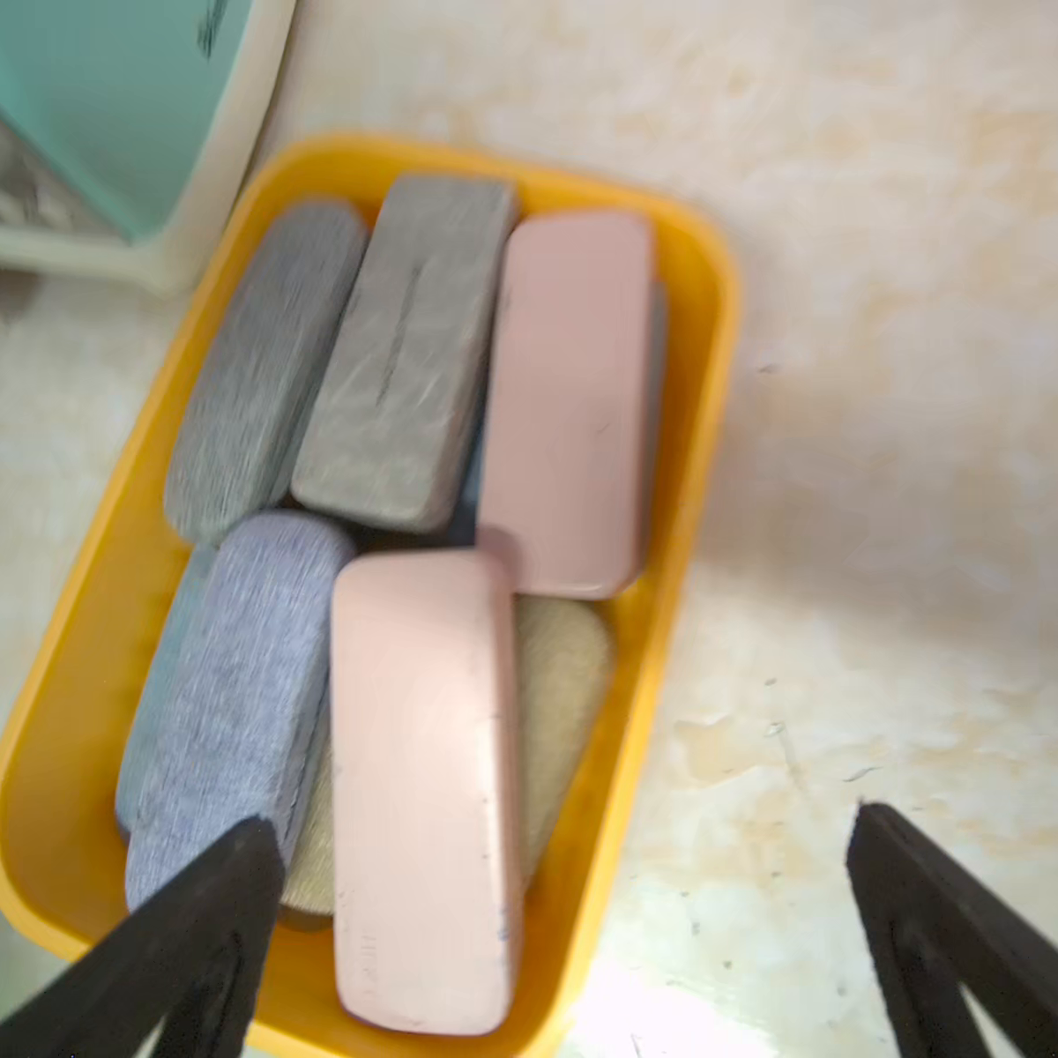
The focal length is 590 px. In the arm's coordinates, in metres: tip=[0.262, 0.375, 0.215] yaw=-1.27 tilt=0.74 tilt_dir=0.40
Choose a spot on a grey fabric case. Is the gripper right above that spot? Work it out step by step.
Grey fabric case: at (249, 406)
Where the gripper would land: (605, 755)
Offset right in the image ≈ -0.156 m
Offset up in the image ≈ 0.136 m
Image right, in the arm's axes = (cos(yaw), sin(yaw)) = (cos(-1.27), sin(-1.27)) = (0.296, -0.955)
Image up, in the arm's axes = (-sin(yaw), cos(yaw)) = (0.955, 0.296)
Move = offset right · image right + offset up · image up = -0.156 · (0.296, -0.955) + 0.136 · (0.955, 0.296) = (0.084, 0.189) m
New position = tip + move = (0.262, 0.375) + (0.084, 0.189) = (0.346, 0.564) m
Distance to move = √(0.084² + 0.189²) = 0.207 m
Lined up (within 0.02 m)? 0.207 ≥ 0.02, so no
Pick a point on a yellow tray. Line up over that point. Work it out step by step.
Yellow tray: at (49, 824)
Where the gripper would land: (605, 755)
Offset right in the image ≈ -0.227 m
Offset up in the image ≈ -0.028 m
Image right, in the arm's axes = (cos(yaw), sin(yaw)) = (cos(-1.27), sin(-1.27)) = (0.296, -0.955)
Image up, in the arm's axes = (-sin(yaw), cos(yaw)) = (0.955, 0.296)
Move = offset right · image right + offset up · image up = -0.227 · (0.296, -0.955) + (-0.028) · (0.955, 0.296) = (-0.094, 0.208) m
New position = tip + move = (0.262, 0.375) + (-0.094, 0.208) = (0.168, 0.583) m
Distance to move = √((-0.094)² + 0.208²) = 0.228 m
Lined up already (within 0.02 m)? 0.228 ≥ 0.02, so no
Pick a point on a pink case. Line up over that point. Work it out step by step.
Pink case: at (561, 516)
Where the gripper would land: (605, 755)
Offset right in the image ≈ -0.017 m
Offset up in the image ≈ 0.090 m
Image right, in the arm's axes = (cos(yaw), sin(yaw)) = (cos(-1.27), sin(-1.27)) = (0.296, -0.955)
Image up, in the arm's axes = (-sin(yaw), cos(yaw)) = (0.955, 0.296)
Move = offset right · image right + offset up · image up = -0.017 · (0.296, -0.955) + 0.090 · (0.955, 0.296) = (0.081, 0.043) m
New position = tip + move = (0.262, 0.375) + (0.081, 0.043) = (0.343, 0.418) m
Distance to move = √(0.081² + 0.043²) = 0.092 m
Lined up already (within 0.02 m)? 0.092 ≥ 0.02, so no
